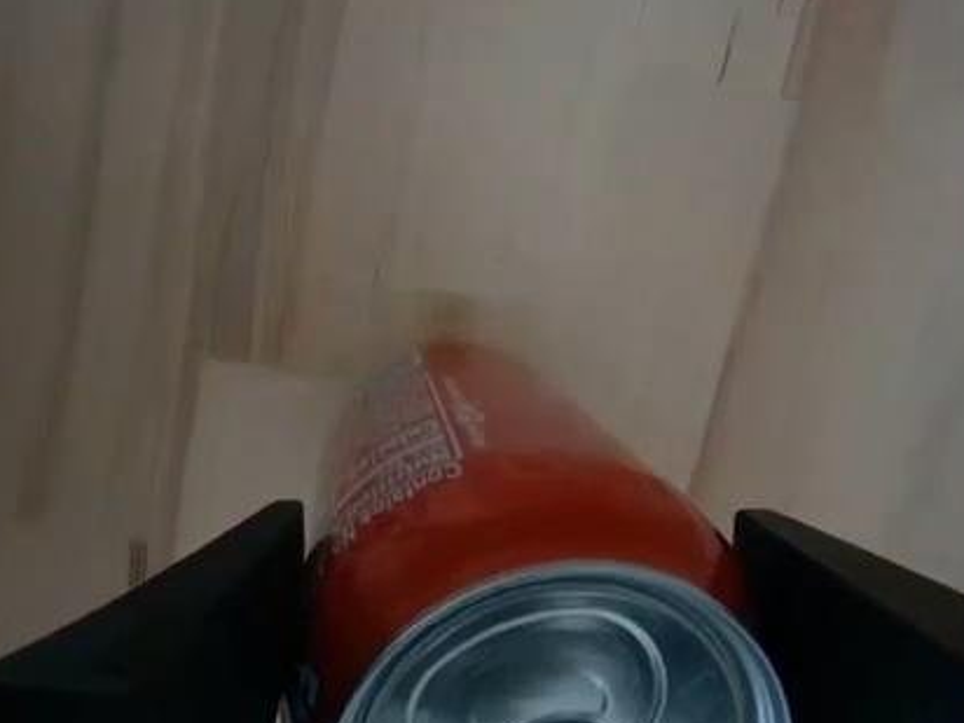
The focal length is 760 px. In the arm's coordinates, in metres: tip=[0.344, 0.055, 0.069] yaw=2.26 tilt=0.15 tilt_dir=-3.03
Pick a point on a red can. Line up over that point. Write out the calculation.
Red can: at (513, 600)
Going straight down, the gripper lands at: (540, 548)
Gap right in the image: about -0.008 m
Gap up in the image: about 0.005 m (measured in the arm's xy plane; from this camera angle, the point appears below the landing spot)
Image right, in the arm's axes = (cos(yaw), sin(yaw)) = (cos(2.26), sin(2.26)) = (-0.636, 0.772)
Image up, in the arm's axes = (-sin(yaw), cos(yaw)) = (-0.772, -0.636)
Move = gap right * image right + gap up * image up = -0.008 * (-0.636, 0.772) + 0.005 * (-0.772, -0.636) = (0.001, -0.009) m
New position = tip + move = (0.344, 0.055) + (0.001, -0.009) = (0.345, 0.046) m
Length of the move = sqrt(0.001^2 + (-0.009)^2) = 0.009 m
Lined up to begin with (within 0.02 m)? 0.009 < 0.02, so yes
